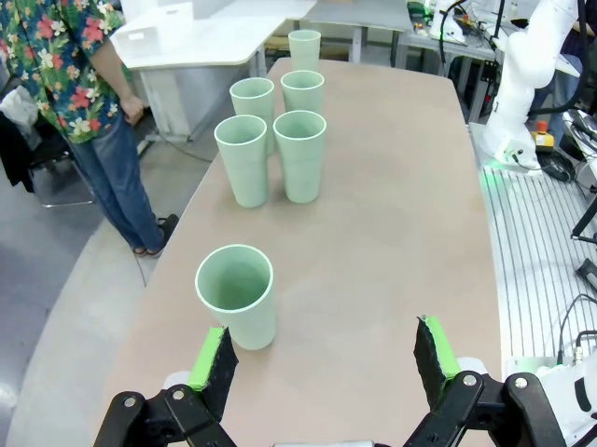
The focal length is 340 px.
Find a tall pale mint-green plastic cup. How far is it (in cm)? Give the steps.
Location: (299, 129)
Opposite edges: (299, 111), (299, 202)
Span in the image = 202 - 111 = 91 px
Real span ~ 17.4 cm
Distance = focal length * real span / span in the image = 340 * 17.4 / 91 = 65.0 cm
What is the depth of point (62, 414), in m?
1.138
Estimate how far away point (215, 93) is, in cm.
249.0
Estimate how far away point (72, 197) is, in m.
2.013
